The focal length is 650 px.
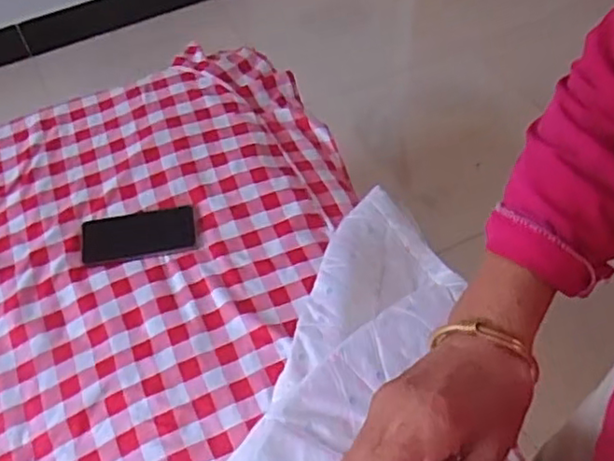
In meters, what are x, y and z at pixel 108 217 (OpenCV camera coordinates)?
(-0.288, -0.018, 0.942)

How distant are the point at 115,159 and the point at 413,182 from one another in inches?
32.51

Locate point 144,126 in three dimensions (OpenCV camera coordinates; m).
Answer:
(-0.262, -0.167, 1.043)

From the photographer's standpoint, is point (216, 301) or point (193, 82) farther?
point (193, 82)

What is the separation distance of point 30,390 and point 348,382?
41.3 cm

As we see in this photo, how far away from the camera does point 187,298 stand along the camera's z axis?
864mm

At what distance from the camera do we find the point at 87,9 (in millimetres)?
1849

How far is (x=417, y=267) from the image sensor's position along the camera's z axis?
0.86 m

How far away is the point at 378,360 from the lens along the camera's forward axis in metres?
0.69

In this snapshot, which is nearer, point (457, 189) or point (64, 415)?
point (64, 415)

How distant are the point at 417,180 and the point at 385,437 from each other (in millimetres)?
1328

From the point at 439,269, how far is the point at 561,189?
1.621 feet

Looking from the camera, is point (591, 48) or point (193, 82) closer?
point (591, 48)

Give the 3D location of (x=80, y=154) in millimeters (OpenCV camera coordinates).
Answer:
(-355, -119, 1016)

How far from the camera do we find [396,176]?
5.305ft

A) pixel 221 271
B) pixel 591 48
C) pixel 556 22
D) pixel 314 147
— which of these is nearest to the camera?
pixel 591 48

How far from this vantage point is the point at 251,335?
82.1 cm

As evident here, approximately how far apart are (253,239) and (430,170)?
81.7cm

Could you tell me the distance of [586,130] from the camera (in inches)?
14.76

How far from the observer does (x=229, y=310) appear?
33.34 inches

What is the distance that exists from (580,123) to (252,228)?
0.61 metres

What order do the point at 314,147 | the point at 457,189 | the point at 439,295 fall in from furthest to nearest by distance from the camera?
1. the point at 457,189
2. the point at 314,147
3. the point at 439,295

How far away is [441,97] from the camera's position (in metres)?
1.71
